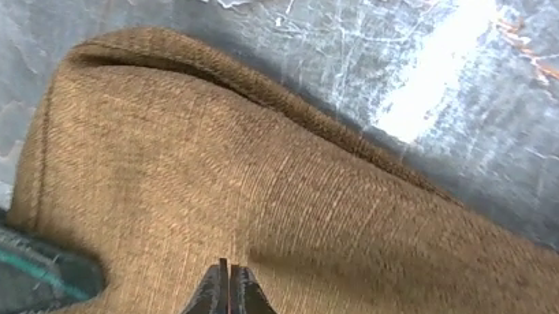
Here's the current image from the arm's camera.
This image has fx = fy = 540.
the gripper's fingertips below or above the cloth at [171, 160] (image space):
below
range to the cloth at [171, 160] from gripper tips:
4 cm
